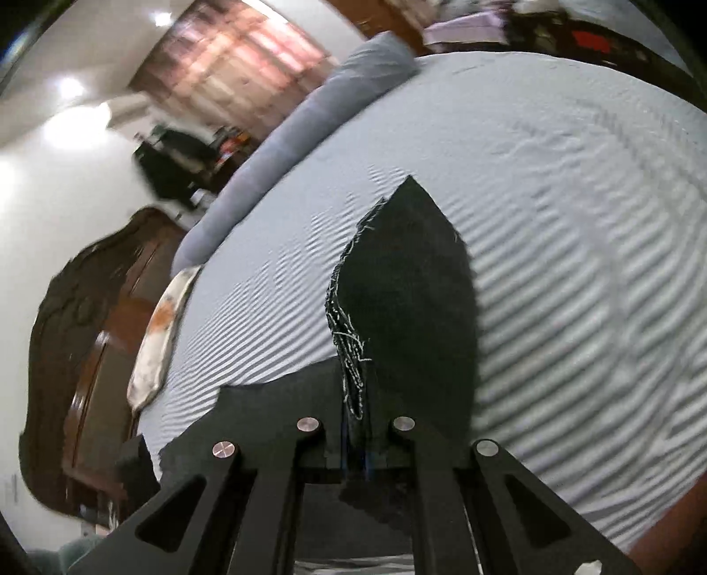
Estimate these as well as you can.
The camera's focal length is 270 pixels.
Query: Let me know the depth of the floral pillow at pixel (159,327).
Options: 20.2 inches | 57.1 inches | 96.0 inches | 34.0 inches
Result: 34.0 inches
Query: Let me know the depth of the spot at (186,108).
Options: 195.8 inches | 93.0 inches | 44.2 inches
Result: 93.0 inches
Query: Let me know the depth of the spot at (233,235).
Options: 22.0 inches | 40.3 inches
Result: 40.3 inches
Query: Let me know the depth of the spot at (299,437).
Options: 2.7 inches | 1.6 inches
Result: 2.7 inches
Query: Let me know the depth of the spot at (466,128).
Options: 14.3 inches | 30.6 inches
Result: 14.3 inches
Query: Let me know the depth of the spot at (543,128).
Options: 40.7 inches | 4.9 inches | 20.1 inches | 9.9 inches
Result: 9.9 inches
